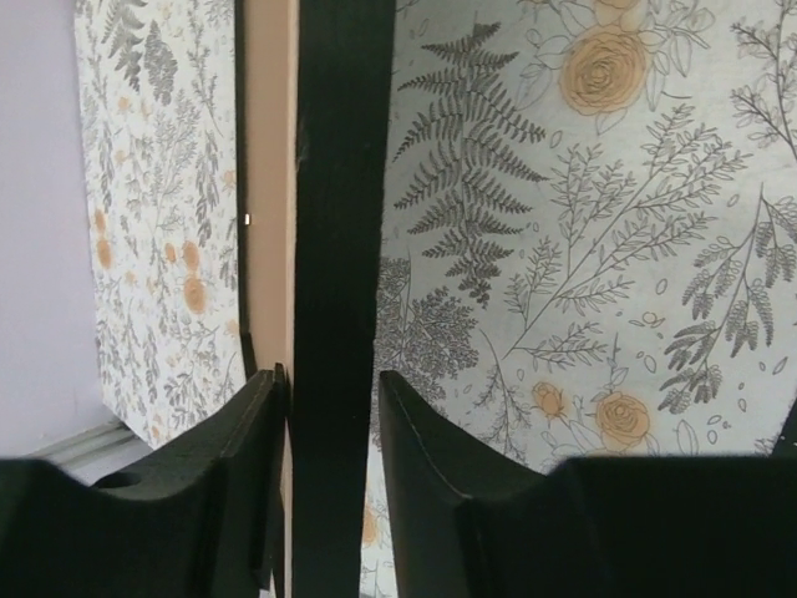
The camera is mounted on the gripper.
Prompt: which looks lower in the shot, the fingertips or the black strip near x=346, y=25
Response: The fingertips

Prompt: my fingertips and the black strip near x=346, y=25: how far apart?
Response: Approx. 3 in

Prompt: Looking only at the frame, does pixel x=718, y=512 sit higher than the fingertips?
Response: No

